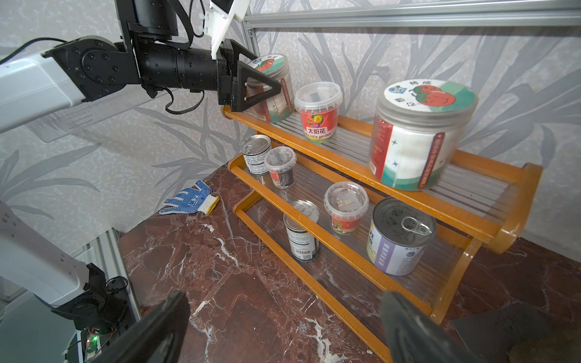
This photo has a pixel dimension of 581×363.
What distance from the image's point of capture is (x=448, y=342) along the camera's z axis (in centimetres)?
6.2

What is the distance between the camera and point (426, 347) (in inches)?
2.60

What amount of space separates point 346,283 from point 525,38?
512mm

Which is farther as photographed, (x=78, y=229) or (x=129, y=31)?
(x=78, y=229)

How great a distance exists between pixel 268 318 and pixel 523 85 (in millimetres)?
632

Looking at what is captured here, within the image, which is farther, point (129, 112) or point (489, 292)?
point (129, 112)

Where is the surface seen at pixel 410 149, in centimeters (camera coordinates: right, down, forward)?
(12.4, -3.0, 20.0)

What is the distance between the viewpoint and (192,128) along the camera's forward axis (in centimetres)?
76.1

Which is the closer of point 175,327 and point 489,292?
point 175,327

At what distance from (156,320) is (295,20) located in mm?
696

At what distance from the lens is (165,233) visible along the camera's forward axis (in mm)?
643

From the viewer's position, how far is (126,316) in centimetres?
48.5

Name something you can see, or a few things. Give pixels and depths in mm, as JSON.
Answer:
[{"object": "upright fruit-lidded jar", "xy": [284, 103], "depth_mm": 369}]

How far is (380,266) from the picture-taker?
308 mm

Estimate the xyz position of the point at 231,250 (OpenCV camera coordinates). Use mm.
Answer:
(-143, 172, 560)

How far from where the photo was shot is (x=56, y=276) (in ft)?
1.146

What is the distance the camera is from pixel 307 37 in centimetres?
61.0

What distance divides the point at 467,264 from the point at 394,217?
0.359ft
